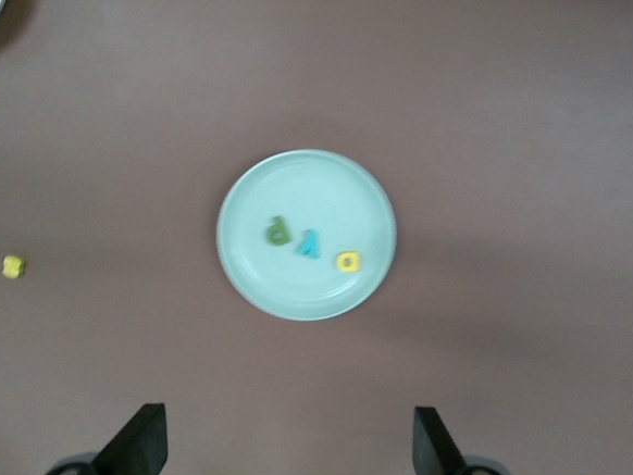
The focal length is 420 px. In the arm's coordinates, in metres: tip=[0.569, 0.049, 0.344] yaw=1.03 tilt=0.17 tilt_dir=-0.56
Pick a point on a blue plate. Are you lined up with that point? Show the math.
Blue plate: at (308, 223)
Spot straight below the gripper: (309, 232)
Error right in the image ~ -0.002 m
Error up in the image ~ 0.011 m
Image right, in the arm's axes = (cos(yaw), sin(yaw)) = (cos(1.03), sin(1.03)) = (0.515, 0.857)
Image up, in the arm's axes = (-sin(yaw), cos(yaw)) = (-0.857, 0.515)
Move = error right * image right + error up * image up = -0.002 * (0.515, 0.857) + 0.011 * (-0.857, 0.515) = (-0.010, 0.004) m
Target = tip + move = (0.569, 0.049) + (-0.010, 0.004) = (0.559, 0.053) m
Distance to move = sqrt((-0.010)**2 + 0.004**2) = 0.011 m
Lined up (within 0.02 m)? 0.011 < 0.02, so yes
